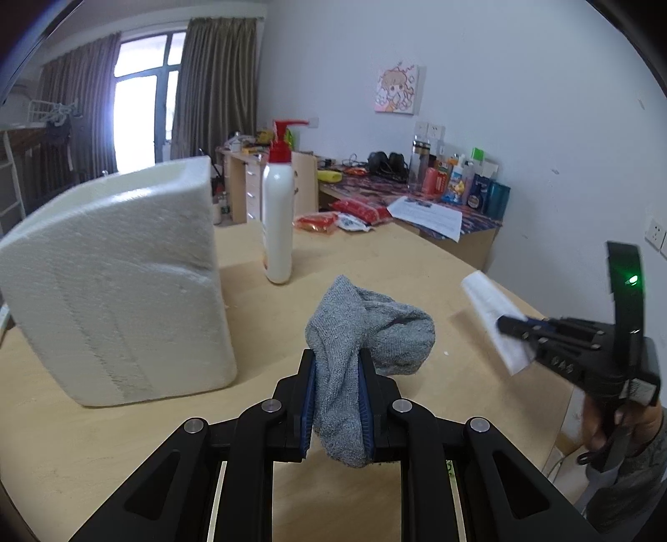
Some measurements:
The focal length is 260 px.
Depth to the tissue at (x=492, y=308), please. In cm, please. ~22.8 cm.
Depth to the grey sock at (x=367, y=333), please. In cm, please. ~13.0 cm.
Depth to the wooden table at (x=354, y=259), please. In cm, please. ~40.5 cm.
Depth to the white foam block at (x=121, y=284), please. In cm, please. ~10.7 cm.
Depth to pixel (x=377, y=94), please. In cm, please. ~116.6 cm.
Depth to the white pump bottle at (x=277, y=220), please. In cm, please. ~28.1 cm.
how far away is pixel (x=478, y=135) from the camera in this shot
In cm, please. ~82.3 cm.
